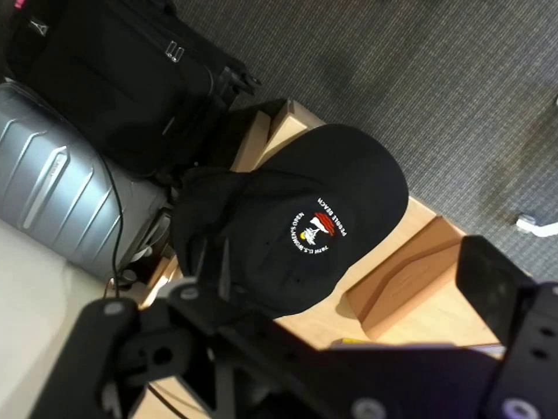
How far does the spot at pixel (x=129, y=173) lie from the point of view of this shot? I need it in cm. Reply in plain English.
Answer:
The camera sees the spot at pixel (x=129, y=173) at a depth of 109.9 cm.
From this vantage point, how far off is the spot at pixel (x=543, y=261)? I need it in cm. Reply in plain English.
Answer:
The z-distance from the camera to the spot at pixel (x=543, y=261) is 139.9 cm.
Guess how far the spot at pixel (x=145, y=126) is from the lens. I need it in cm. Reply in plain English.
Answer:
The distance from the camera to the spot at pixel (x=145, y=126) is 101.8 cm.
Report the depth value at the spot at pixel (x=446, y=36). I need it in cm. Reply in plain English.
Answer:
From the lens, the spot at pixel (x=446, y=36) is about 115.2 cm away.
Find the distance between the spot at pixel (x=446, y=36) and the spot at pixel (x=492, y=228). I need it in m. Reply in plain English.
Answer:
The 3D distance between the spot at pixel (x=446, y=36) and the spot at pixel (x=492, y=228) comes to 0.603 m.
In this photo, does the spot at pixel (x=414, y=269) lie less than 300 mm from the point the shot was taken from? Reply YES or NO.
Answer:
NO
